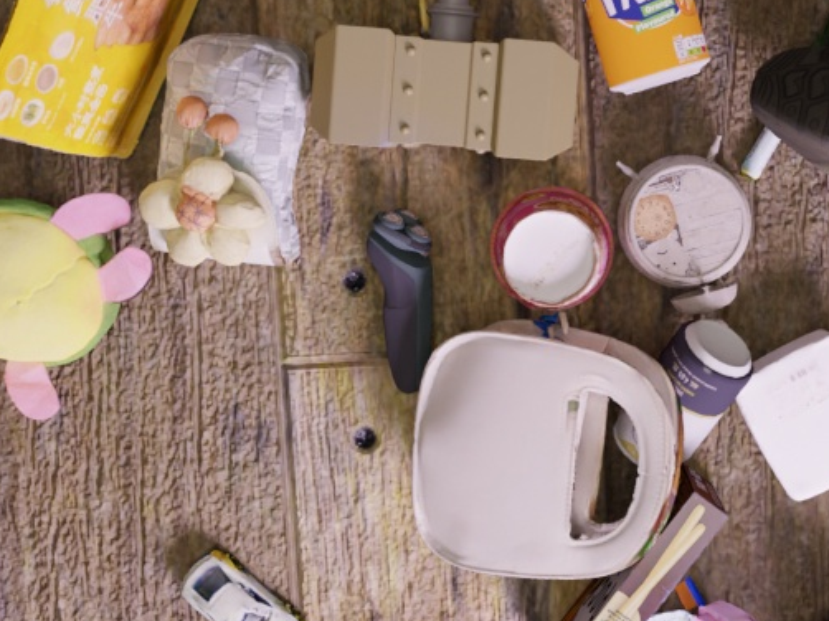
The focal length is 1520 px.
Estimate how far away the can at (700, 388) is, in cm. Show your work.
Opposite edges: (731, 327), (637, 463)
Actual size ~ 12.5 cm
Size in pixels = sqrt((731 - 637)**2 + (463 - 327)**2) = 165 px
Distance = focal length * actual size / size in pixels = 1520 * 12.5 / 165 = 115.2 cm
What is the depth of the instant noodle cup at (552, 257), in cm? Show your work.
Opposite edges: (554, 187), (554, 313)
Actual size ~ 9.4 cm
Size in pixels = 313 - 187 = 126 px
Distance = focal length * actual size / size in pixels = 1520 * 9.4 / 126 = 113.4 cm
